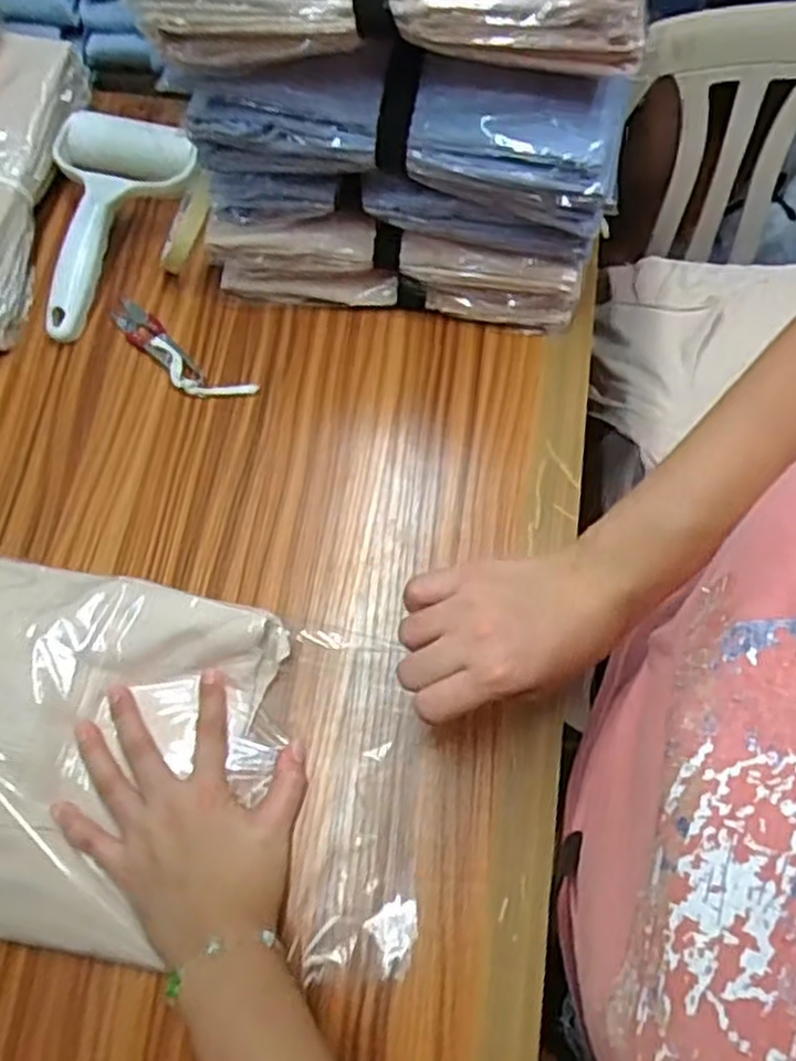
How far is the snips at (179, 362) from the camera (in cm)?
57.2
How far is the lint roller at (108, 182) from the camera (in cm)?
59.8
